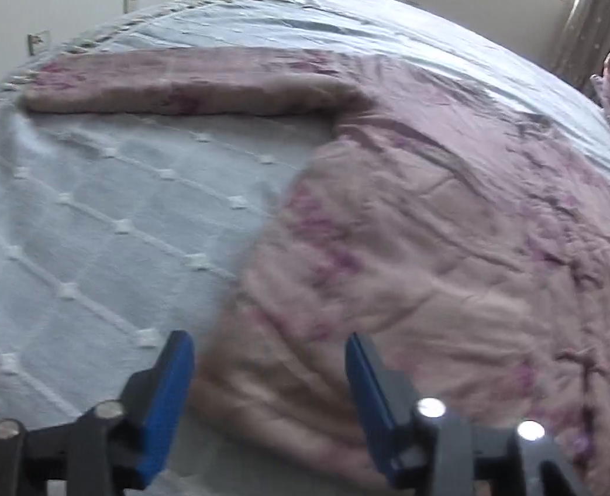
Prompt: how far away is point (492, 420) from the camera in this shot
In metres, please. No need to be exact. Leave out the unit.
Response: 0.19

Prompt: how far away is point (7, 394) from the camera in this shot
In metres, please. No need to be exact. Leave out the unit.
Response: 0.16

Prompt: how far away is point (263, 95) from the camera in this shot
In metres, please. No need to be exact. Leave out the unit.
Response: 0.37

Prompt: how far away is point (4, 45) from the camera in this shot
In metres, please. No need to be exact. Leave out the unit.
Response: 0.74

Prompt: how far away is point (355, 58) from the camera in this shot
In metres, please. No need to be exact. Leave out the unit.
Response: 0.50

Prompt: how far away is point (143, 61) from the camera in this shot
In metres, please. No need to be exact. Leave out the unit.
Response: 0.40

